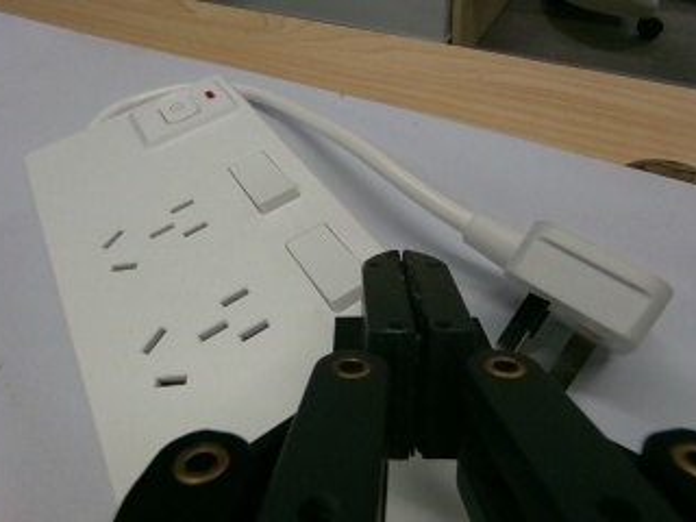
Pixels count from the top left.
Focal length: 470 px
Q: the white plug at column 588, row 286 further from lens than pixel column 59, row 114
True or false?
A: false
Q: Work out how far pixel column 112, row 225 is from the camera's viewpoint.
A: Its depth is about 15.3 centimeters.
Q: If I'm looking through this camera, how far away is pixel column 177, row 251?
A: Approximately 14.2 centimeters.
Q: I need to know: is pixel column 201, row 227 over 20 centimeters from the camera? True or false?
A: false
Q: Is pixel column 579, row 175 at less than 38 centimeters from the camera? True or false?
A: true
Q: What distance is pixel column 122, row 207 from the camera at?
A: 15.8 centimeters, roughly.
